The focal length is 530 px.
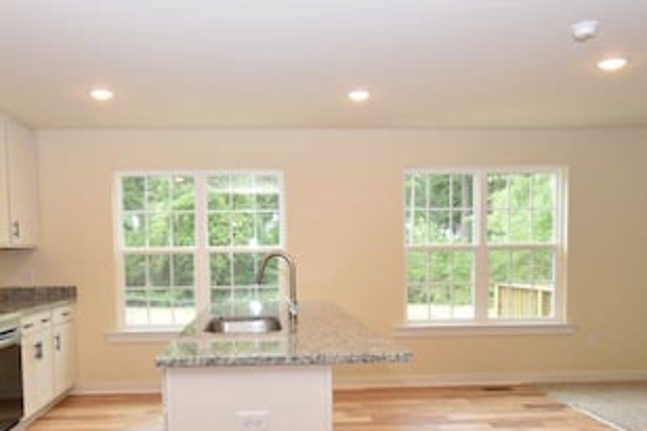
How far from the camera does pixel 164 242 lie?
4822 mm

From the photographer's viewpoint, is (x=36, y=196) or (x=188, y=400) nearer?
(x=188, y=400)

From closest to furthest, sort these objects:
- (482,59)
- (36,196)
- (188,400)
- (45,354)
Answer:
(188,400) < (482,59) < (45,354) < (36,196)

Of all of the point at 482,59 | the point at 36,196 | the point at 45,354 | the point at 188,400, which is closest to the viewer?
the point at 188,400

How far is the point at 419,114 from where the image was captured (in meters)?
4.49

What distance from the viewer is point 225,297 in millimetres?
4851

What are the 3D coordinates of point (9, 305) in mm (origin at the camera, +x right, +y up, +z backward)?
(-2397, -701, -3878)

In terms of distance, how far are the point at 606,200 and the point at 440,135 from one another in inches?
67.1

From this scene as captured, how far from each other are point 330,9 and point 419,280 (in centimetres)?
309

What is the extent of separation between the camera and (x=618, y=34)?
2899 millimetres

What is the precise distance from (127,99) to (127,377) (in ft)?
8.03

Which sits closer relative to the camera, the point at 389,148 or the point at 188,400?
the point at 188,400

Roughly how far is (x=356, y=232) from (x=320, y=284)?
589mm

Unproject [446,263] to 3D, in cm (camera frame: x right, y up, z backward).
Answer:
(117, -49, -508)

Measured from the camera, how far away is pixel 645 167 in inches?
204

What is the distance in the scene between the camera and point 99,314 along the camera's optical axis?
4.64 meters

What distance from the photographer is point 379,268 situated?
4921 millimetres

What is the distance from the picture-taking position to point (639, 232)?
5.15 meters

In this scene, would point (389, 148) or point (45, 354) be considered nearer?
point (45, 354)

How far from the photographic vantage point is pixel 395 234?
4953 millimetres

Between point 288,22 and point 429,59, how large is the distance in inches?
38.1

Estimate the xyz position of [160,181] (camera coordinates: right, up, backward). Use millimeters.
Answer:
(-1503, 285, -4840)

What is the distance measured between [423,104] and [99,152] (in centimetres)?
284
